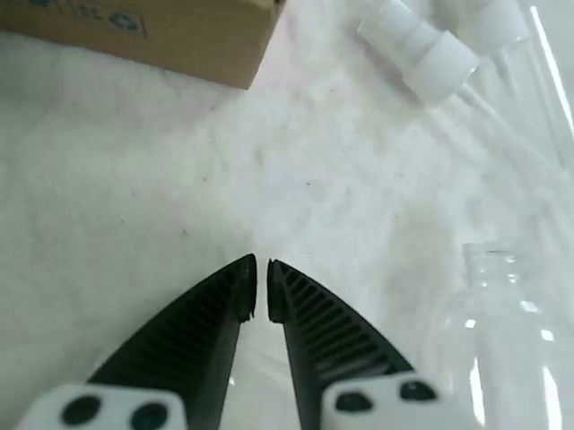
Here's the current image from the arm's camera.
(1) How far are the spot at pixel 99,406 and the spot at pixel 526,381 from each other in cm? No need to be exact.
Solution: 17 centimetres
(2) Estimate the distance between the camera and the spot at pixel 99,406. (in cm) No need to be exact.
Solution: 7 centimetres
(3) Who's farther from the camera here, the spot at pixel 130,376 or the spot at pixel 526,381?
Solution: The spot at pixel 526,381
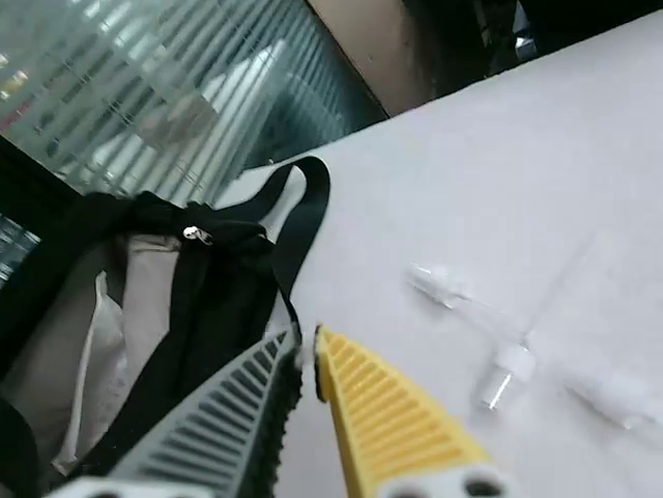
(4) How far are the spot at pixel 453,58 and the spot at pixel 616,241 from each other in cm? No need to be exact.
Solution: 138 centimetres
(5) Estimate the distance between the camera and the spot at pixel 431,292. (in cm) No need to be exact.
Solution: 37 centimetres
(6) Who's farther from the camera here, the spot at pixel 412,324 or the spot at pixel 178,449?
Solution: The spot at pixel 412,324
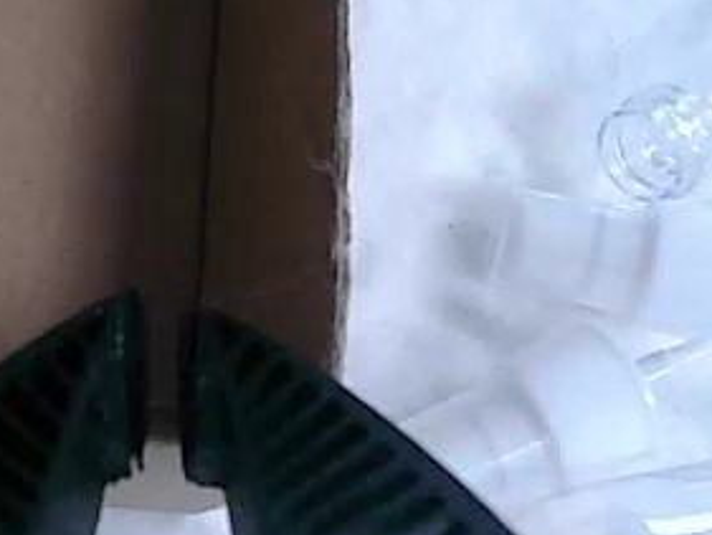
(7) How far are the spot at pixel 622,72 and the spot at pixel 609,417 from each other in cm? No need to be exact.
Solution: 9 centimetres
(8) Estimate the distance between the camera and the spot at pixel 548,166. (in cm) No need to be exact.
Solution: 24 centimetres
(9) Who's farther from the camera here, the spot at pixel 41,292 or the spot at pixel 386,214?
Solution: The spot at pixel 386,214
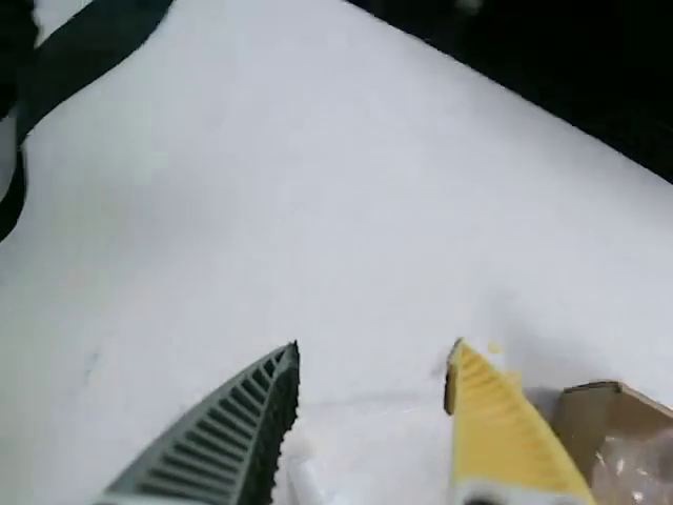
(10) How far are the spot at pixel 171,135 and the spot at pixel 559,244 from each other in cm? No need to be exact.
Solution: 29 centimetres
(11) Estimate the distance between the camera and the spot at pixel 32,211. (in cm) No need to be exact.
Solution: 29 centimetres
